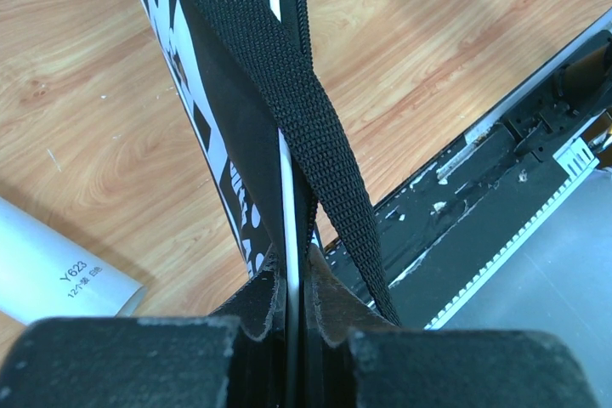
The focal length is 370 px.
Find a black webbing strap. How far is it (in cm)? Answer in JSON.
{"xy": [254, 37], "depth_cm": 10.9}
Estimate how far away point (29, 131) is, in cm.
31.9
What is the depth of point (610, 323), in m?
0.40
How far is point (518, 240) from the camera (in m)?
0.39
